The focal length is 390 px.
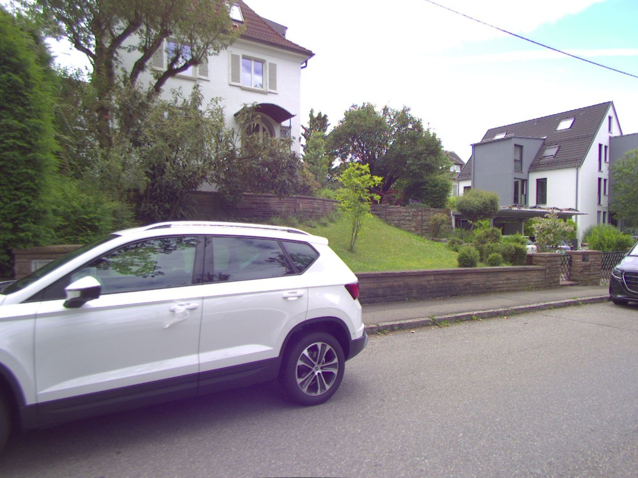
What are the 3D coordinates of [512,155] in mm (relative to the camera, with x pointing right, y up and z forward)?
(17399, 7203, 36232)

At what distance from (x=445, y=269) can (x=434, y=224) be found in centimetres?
716

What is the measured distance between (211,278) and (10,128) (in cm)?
414

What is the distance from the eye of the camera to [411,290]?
357 inches

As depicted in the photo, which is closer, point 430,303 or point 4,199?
point 4,199

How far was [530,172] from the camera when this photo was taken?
37.0 m

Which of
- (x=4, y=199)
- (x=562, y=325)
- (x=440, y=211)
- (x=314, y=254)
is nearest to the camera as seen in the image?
(x=314, y=254)

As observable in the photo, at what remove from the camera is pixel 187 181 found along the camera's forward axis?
10.3m

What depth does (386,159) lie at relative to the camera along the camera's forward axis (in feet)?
61.0

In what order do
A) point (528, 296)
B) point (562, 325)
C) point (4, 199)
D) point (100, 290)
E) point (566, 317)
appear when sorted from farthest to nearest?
point (528, 296) → point (566, 317) → point (562, 325) → point (4, 199) → point (100, 290)

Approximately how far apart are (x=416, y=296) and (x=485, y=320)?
65.7 inches

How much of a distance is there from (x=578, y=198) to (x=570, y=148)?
4.21 meters

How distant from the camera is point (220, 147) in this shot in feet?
36.3

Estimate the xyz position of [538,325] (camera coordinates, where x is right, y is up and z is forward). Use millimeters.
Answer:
(3922, -1489, 7204)

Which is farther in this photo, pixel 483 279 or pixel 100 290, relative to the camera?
pixel 483 279

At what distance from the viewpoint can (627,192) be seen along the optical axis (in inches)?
1348

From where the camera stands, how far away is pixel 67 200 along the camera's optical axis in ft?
21.2

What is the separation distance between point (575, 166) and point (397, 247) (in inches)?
1175

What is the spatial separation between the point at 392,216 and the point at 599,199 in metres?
30.6

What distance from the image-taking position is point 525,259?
12.6m

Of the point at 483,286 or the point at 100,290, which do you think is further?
the point at 483,286

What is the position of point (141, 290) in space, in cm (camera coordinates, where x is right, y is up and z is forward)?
(-131, -37, 284)

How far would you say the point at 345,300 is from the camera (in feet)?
12.6
